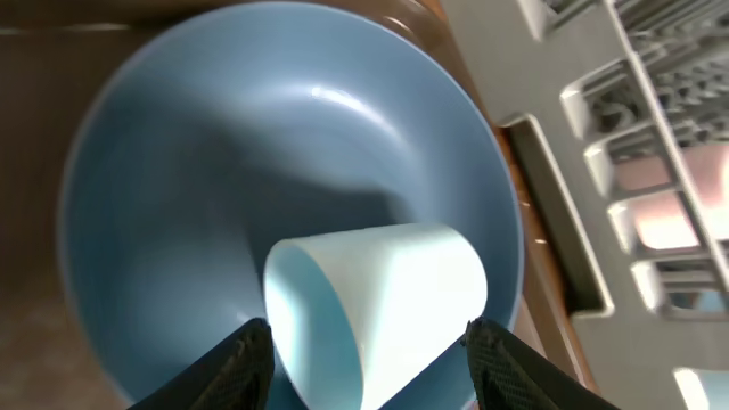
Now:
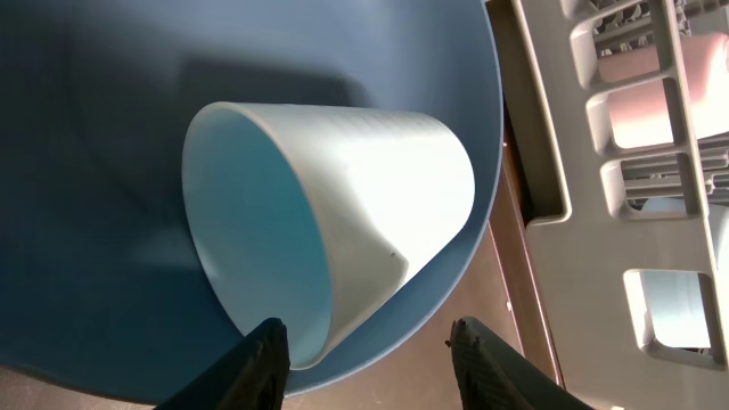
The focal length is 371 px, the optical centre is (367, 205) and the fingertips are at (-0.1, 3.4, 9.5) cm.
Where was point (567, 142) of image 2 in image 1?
[598, 243]
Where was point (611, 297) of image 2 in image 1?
[667, 397]
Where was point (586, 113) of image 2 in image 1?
[608, 217]
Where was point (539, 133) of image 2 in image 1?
[571, 235]
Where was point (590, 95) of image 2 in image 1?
[610, 202]
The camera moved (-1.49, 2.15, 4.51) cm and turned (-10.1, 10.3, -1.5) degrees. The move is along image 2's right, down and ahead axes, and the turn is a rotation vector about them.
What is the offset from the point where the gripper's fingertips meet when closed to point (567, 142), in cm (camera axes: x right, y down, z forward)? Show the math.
Match in image 1: (598, 243)
Lens distortion: small
Corrected for the turn = (598, 243) rotated by (10.1, -10.3, 1.5) degrees = (513, 181)
Parallax in x = 513 − 567 = -54 px
Pixels from centre = 513 − 367 = 146 px
Depth = (focal length × move right − pixels from centre × move ahead) ÷ parallax = (371 × (-1.49) − 146 × 4.51) ÷ (-54) = (-552.79 − 658.46) ÷ (-54) = -1211.25 ÷ (-54) = 22.4 cm
Right of the camera = (x − centre x) × depth ÷ focal length = (567 − 367) × 22.4 ÷ 371 = 12.1 cm
Down from the camera = (y − centre y) × depth ÷ focal length = (142 − 205) × 22.4 ÷ 371 = -3.8 cm
From the fingertips = (right, down, depth) − fingertips = (12.1, -3.8, 22.4) − (-0.1, 3.4, 9.5) = (12.2, -7.2, 12.9) cm
Between the fingers? no
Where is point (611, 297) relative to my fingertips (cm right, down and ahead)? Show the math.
Match in image 1: (667, 397)
Lens distortion: small
Corrected for the turn = (667, 397) rotated by (10.1, -10.3, 1.5) degrees = (551, 310)
Parallax in x = 551 − 611 = -60 px
Pixels from centre = 551 − 367 = 184 px
Depth = (focal length × move right − pixels from centre × move ahead) ÷ parallax = (371 × (-1.49) − 184 × 4.51) ÷ (-60) = (-552.79 − 829.84) ÷ (-60) = -1382.63 ÷ (-60) = 23.0 cm
Right of the camera ≈ 15.3 cm
Down from the camera ≈ 5.8 cm
From the fingertips = (right, down, depth) − fingertips = (15.3, 5.8, 23.0) − (-0.1, 3.4, 9.5) = (15.4, 2.4, 13.5) cm
Between the fingers? no
